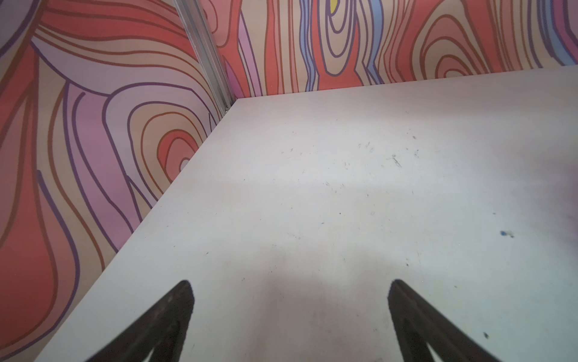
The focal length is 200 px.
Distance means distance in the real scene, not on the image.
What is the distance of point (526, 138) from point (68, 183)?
21.09 inches

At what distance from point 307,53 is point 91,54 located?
34.2cm

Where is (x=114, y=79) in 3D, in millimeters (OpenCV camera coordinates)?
(-249, -130, 285)

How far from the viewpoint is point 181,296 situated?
93mm

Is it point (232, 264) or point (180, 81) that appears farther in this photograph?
point (180, 81)

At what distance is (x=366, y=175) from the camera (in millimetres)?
239

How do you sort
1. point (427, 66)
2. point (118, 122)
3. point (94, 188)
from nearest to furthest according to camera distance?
1. point (94, 188)
2. point (118, 122)
3. point (427, 66)

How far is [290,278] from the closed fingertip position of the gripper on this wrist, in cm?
8.7

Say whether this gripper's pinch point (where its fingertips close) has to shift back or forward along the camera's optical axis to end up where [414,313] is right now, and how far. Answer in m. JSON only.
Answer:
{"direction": "back", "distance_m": 0.020}

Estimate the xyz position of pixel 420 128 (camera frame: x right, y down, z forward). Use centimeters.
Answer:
(17.7, -6.3, 27.6)

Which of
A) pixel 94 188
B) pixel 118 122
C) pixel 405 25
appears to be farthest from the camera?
pixel 405 25

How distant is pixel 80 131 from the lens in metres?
0.251

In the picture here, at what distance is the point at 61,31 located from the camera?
23.2 cm

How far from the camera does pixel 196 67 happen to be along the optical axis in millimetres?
435

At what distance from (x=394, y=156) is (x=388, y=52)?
24.5 cm

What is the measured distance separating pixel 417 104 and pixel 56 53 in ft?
1.551

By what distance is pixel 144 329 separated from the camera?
0.070m

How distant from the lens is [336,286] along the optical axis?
16.4 centimetres

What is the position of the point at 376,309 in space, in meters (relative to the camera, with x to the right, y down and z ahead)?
(0.063, 0.091, 0.149)

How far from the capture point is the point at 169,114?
14.61 inches

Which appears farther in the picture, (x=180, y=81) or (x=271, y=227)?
(x=180, y=81)

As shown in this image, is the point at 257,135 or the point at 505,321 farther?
the point at 257,135

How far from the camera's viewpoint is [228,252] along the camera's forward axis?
0.669 ft

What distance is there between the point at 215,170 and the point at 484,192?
32.0 cm

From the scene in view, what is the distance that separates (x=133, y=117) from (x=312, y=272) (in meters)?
0.336

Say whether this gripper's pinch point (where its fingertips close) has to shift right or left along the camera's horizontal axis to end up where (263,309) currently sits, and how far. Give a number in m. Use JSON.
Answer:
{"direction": "left", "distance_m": 0.021}

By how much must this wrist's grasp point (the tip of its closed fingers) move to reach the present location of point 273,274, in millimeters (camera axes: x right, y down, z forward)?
(-15, 30, 86)
